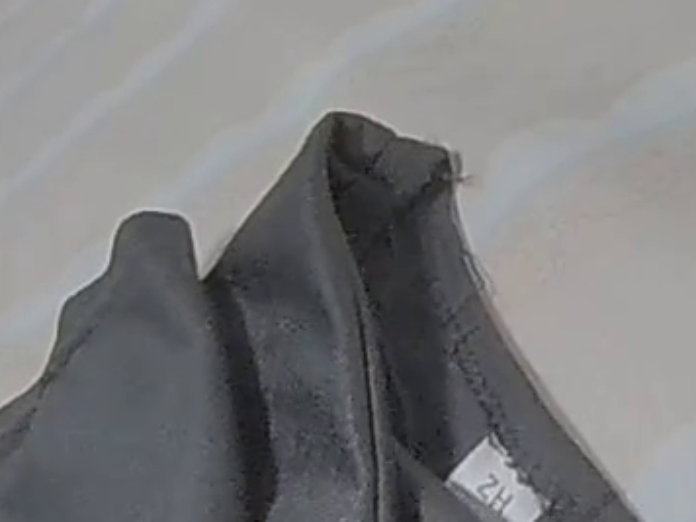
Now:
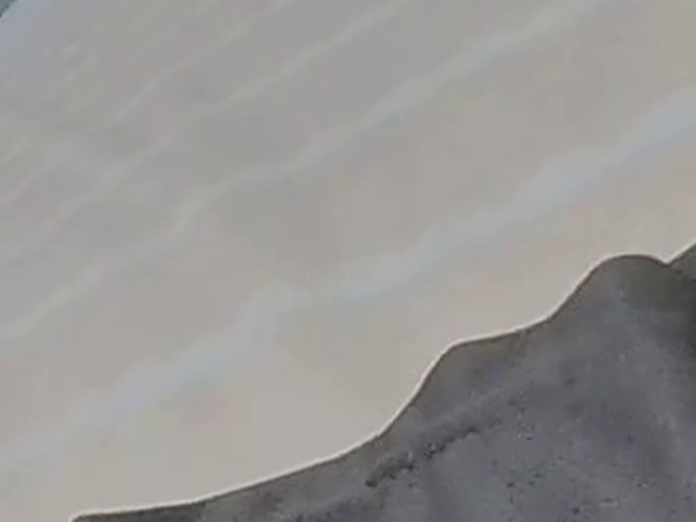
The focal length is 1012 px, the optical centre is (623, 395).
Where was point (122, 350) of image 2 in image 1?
out of view
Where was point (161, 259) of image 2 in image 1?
out of view
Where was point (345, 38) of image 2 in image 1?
out of view
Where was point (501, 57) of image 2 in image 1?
[107, 114]
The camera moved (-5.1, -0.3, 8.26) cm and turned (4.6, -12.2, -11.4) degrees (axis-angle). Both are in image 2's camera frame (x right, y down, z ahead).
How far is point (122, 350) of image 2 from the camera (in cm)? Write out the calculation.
Same point in image 1: out of view, so can't triangulate
Depth ≈ 28.5 cm
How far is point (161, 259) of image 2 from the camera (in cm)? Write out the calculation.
Same point in image 1: out of view, so can't triangulate
Depth ≈ 31.1 cm
